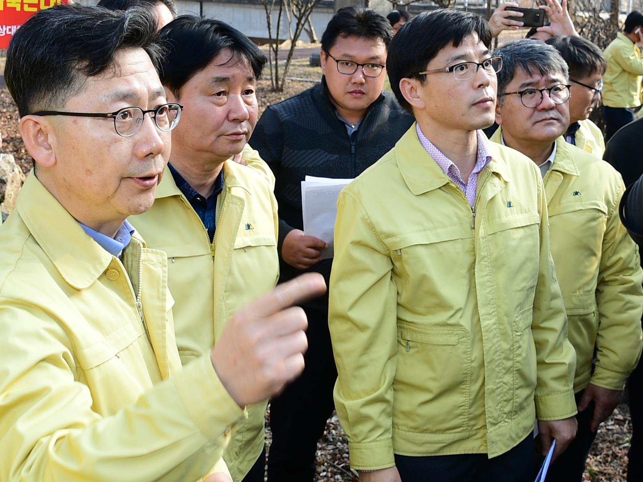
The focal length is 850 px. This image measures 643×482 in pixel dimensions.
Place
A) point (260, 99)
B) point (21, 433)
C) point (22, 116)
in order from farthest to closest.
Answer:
point (260, 99) → point (22, 116) → point (21, 433)

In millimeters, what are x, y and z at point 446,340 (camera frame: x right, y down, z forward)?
(348, 274, 2385)

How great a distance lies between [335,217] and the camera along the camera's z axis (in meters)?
2.90

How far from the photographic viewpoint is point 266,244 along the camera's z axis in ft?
7.97

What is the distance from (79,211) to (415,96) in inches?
49.5

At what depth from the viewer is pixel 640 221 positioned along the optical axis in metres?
2.67

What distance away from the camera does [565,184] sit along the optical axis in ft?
9.74

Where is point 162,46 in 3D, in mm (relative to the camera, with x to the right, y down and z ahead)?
(-463, -568, 2474)

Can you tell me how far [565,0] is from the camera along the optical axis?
5.44 metres

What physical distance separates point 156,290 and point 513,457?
126cm

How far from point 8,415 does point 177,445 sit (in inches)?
12.1

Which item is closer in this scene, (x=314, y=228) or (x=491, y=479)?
(x=491, y=479)

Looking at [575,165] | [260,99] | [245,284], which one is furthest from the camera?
[260,99]

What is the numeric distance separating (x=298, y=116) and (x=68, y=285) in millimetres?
2113

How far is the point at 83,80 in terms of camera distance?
1.61m

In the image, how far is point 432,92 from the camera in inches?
98.6

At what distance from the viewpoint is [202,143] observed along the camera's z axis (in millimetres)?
2395

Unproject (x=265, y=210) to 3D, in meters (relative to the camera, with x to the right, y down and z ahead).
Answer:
(-0.16, -0.09, 2.51)

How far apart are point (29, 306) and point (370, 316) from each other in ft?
3.65

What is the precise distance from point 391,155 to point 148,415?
1.43m

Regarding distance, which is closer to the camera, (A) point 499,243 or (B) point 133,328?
(B) point 133,328

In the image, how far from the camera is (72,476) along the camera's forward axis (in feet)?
4.05

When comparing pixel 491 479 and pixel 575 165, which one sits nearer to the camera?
pixel 491 479
